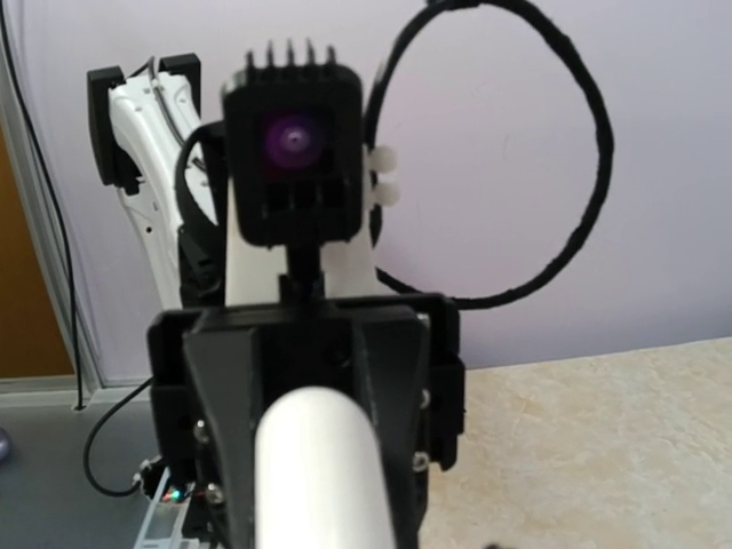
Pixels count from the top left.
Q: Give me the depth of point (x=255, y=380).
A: 5.8 in
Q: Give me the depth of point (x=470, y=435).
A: 25.9 in
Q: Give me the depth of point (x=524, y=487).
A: 22.4 in
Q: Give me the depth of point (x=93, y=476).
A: 25.1 in
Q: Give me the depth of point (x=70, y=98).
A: 26.6 in
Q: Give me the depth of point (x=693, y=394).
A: 26.3 in
